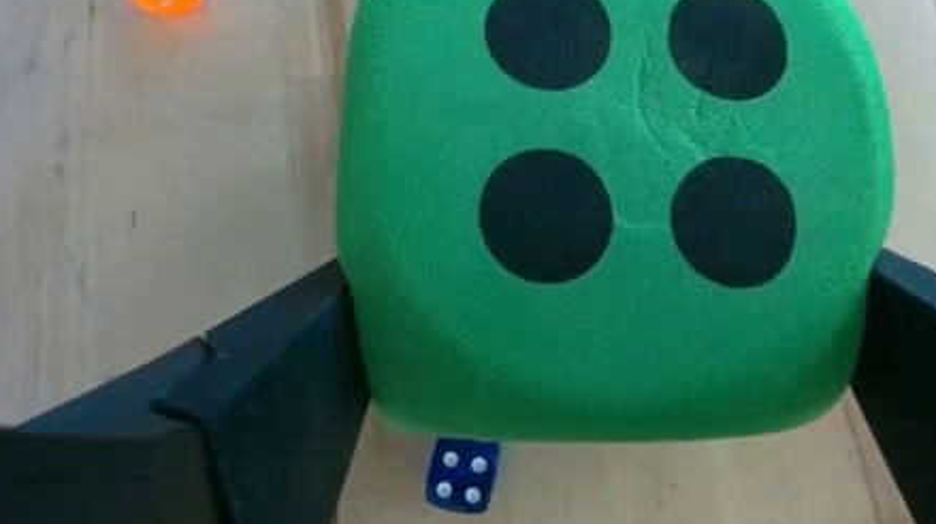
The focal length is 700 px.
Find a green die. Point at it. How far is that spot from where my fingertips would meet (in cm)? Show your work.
Where the fingertips would meet: pixel (623, 281), depth ≈ 10.9 cm
Green die: pixel (612, 169), depth ≈ 9.0 cm
Forward = object depth - fingertip depth = 9.0 - 10.9 = -1.9 cm
Right of the fingertips ≈ -0.3 cm
Down from the fingertips ≈ -1.8 cm
Distance = √(forward² + right² + down²) = √((-1.9)² + (-0.3)² + (-1.8)²) = 2.6 cm
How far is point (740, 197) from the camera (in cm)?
9.1
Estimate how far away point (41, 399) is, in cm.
15.1
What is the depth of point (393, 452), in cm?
15.3
